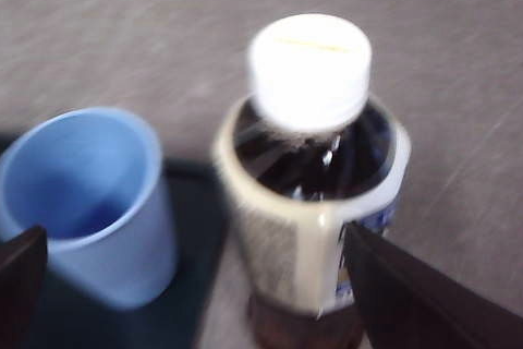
<question>Two claims: the blue cup at (81, 177) is to the left of the bottle at (311, 153), or the blue cup at (81, 177) is to the right of the bottle at (311, 153), from the camera's view. Which direction appears in the false claim: left or right?
(A) right
(B) left</question>
<answer>A</answer>
<question>For a person facing the camera, which one is on their right, the blue cup at (81, 177) or the bottle at (311, 153)?
(A) the bottle
(B) the blue cup</question>
<answer>B</answer>
<question>Suppose a robot drags the tray at (83, 341) a little to the left. Relative to the image, is that away from the centre or toward the centre?
(A) away from the centre
(B) toward the centre</question>
<answer>A</answer>
